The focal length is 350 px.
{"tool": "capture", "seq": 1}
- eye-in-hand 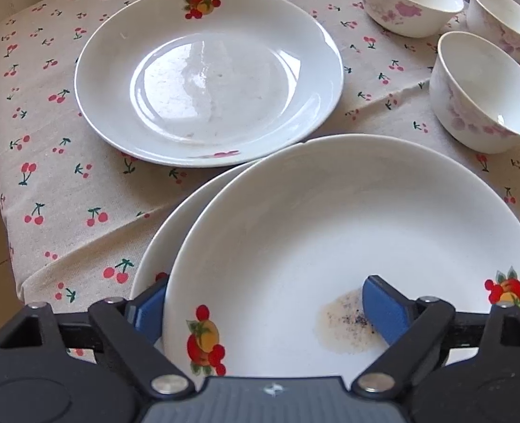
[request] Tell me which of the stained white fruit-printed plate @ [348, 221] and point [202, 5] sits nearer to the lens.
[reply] the stained white fruit-printed plate @ [348, 221]
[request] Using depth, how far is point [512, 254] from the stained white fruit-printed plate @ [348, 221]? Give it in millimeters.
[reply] 89 mm
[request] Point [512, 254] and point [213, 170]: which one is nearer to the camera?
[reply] point [512, 254]
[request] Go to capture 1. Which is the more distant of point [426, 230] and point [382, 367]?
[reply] point [426, 230]
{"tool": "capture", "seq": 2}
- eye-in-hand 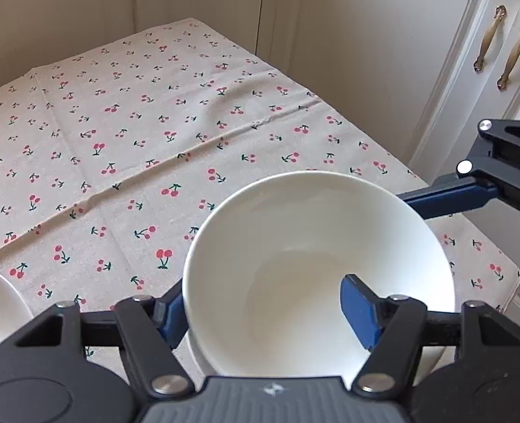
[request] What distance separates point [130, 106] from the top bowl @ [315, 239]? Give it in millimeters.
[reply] 293 mm
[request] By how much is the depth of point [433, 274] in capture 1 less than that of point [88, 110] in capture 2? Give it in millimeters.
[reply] 197 mm
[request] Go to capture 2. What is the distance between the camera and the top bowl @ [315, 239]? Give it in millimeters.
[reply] 175 mm
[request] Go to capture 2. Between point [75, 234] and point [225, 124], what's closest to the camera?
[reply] point [75, 234]
